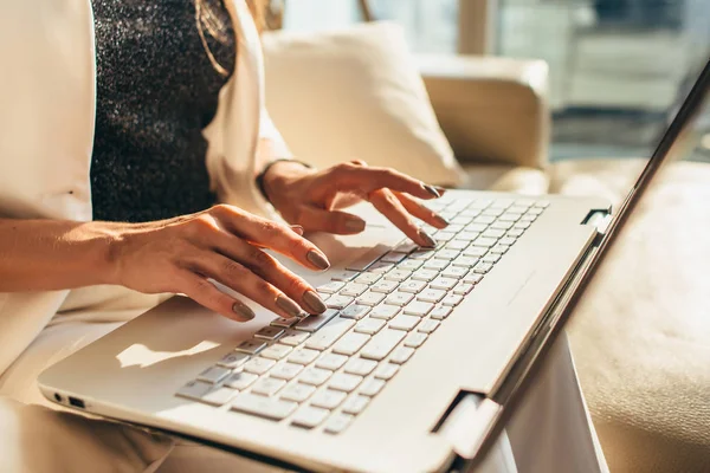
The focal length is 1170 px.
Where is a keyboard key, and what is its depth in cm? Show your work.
Pixel: (264, 406)
Endpoints: (233, 402), (295, 409)
Size in the image = √((295 - 233)² + (409 - 402)²) = 62 px
True size ≈ 3.9 cm
Distance from the camera = focal length · true size / size in the image = 1170 · 3.9 / 62 = 73.6 cm
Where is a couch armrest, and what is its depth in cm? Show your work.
Pixel: (490, 107)
Endpoints: (415, 57), (547, 144)
Size in the image = √((547 - 415)² + (144 - 57)²) = 158 px
True size ≈ 24.1 cm
Distance from the camera = focal length · true size / size in the image = 1170 · 24.1 / 158 = 178.5 cm
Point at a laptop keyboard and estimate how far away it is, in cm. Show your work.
Pixel: (365, 321)
Endpoints: (233, 409), (546, 203)
Size in the image = √((546 - 233)² + (409 - 203)²) = 375 px
True size ≈ 26.4 cm
Distance from the camera = focal length · true size / size in the image = 1170 · 26.4 / 375 = 82.4 cm
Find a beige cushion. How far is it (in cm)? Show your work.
Pixel: (355, 101)
Endpoints: (263, 41), (462, 174)
Size in the image = √((462 - 263)² + (174 - 41)²) = 239 px
True size ≈ 33.7 cm
Distance from the camera = focal length · true size / size in the image = 1170 · 33.7 / 239 = 165.0 cm
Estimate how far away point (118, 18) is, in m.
1.122
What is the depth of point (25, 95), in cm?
101.0
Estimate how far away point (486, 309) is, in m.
0.860
